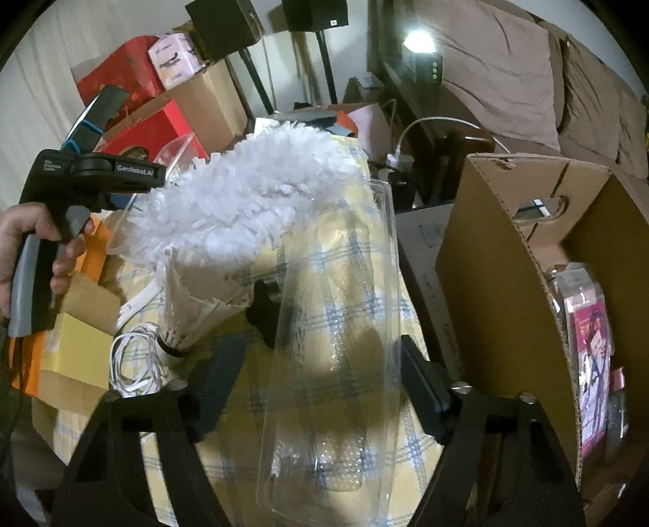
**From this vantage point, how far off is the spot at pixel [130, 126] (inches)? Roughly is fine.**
Approx. 17 inches

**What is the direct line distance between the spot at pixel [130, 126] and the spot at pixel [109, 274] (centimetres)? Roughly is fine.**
Approx. 48 centimetres

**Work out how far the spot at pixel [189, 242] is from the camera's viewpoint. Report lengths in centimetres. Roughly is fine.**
Approx. 16 centimetres

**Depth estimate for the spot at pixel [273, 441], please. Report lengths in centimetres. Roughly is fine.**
Approx. 12 centimetres

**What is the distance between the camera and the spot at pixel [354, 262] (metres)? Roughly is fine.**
Approx. 0.17 metres

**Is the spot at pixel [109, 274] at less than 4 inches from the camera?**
No

